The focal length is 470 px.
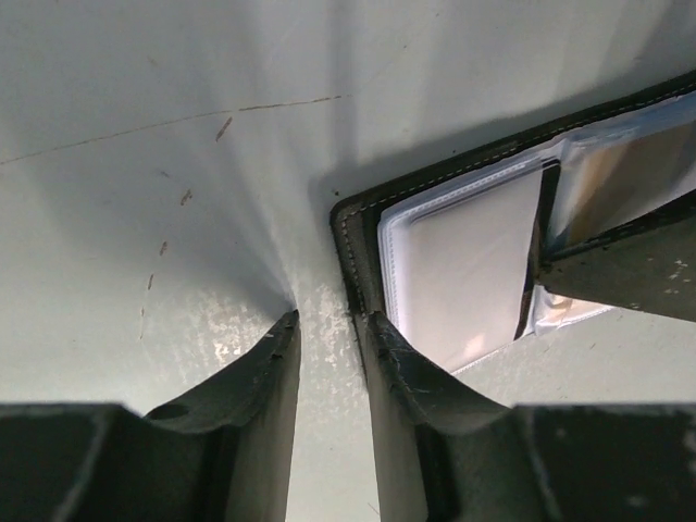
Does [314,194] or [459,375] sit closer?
[314,194]

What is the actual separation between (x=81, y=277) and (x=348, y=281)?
7.3cm

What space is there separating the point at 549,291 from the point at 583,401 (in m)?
0.154

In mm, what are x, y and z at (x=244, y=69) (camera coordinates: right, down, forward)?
(-22, -41, 98)

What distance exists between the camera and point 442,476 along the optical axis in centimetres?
5.3

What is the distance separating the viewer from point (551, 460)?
0.105 feet

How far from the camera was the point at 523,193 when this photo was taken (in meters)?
0.142

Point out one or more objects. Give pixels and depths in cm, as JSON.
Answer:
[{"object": "orange-brown credit card", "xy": [632, 174], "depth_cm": 15.4}]

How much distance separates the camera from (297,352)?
0.453 feet

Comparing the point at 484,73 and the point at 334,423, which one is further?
the point at 334,423

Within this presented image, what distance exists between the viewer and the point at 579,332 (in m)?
0.233

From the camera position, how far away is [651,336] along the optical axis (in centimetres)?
27.0

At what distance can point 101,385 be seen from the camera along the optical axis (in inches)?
5.42

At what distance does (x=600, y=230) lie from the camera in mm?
167

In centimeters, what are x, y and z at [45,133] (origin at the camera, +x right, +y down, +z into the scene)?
(-6.1, -2.6, 9.1)

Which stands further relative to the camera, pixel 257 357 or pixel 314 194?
pixel 314 194

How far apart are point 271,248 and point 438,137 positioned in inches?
2.17
